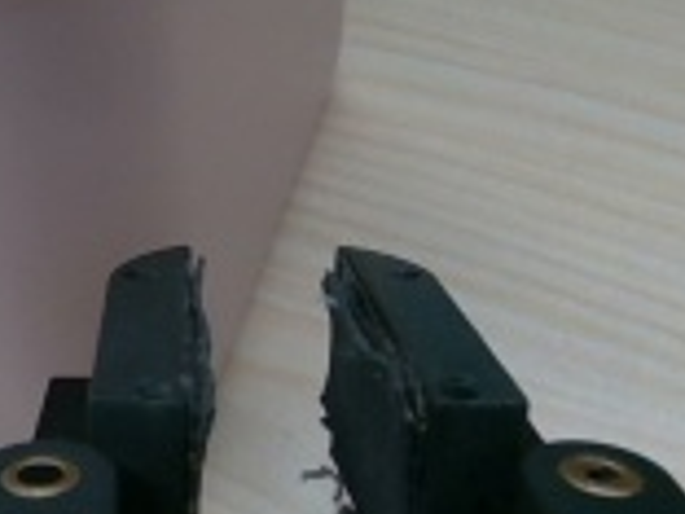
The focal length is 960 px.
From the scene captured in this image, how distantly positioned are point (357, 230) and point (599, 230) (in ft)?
0.180

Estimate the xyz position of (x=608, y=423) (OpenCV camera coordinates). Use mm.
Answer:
(51, 33, 199)

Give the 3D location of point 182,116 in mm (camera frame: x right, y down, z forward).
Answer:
(-21, -18, 120)

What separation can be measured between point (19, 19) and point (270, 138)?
3.81 inches

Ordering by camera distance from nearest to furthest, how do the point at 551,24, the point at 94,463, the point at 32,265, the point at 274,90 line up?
the point at 94,463
the point at 32,265
the point at 274,90
the point at 551,24

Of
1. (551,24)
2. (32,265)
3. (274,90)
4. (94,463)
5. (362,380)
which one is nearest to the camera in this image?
(94,463)

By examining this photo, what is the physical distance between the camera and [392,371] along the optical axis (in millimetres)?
84

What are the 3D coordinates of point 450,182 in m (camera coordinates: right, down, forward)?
(0.025, -0.018, 0.240)

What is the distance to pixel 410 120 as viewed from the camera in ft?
0.832

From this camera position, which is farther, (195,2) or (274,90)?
(274,90)

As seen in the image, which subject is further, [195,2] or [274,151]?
[274,151]

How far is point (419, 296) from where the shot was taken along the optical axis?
9.5 cm

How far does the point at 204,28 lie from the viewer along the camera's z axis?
0.447 feet

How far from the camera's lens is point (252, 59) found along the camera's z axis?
0.167 metres

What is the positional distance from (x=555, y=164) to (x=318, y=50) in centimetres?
6.6

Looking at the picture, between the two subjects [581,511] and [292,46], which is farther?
[292,46]

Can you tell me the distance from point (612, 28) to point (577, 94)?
0.032 m

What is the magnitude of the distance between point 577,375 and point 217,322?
2.97 inches

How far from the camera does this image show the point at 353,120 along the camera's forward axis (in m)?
0.252

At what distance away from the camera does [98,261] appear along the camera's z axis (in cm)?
12.2

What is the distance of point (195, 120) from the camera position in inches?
5.09

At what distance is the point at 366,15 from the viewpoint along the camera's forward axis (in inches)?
11.11

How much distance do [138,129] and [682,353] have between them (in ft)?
0.448
